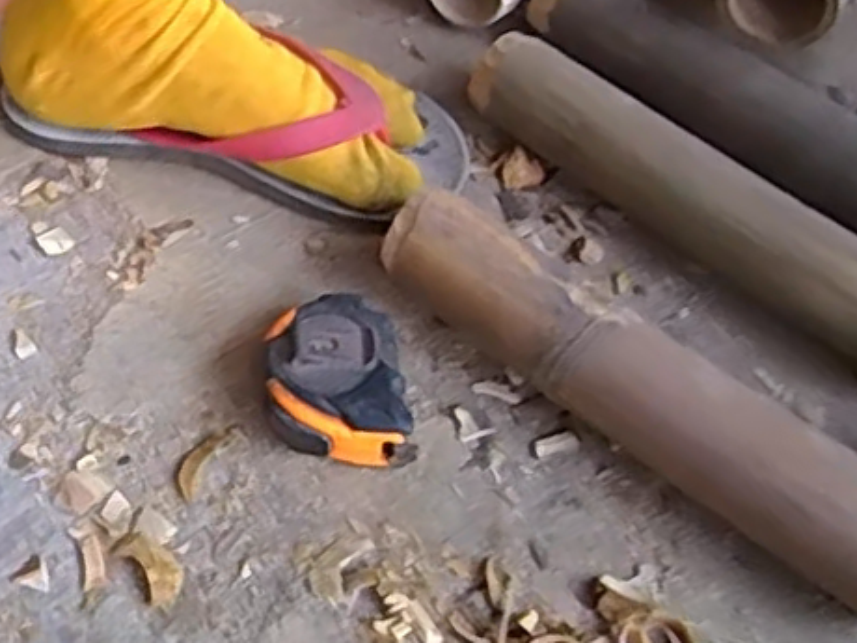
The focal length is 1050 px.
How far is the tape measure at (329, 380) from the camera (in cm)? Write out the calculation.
Edge pixels: (340, 292), (340, 463)
True size ≈ 7.1 cm
Apparent size = 463 − 292 = 171 px
Depth = focal length × true size / apparent size = 1050 × 7.1 / 171 = 43.6 cm
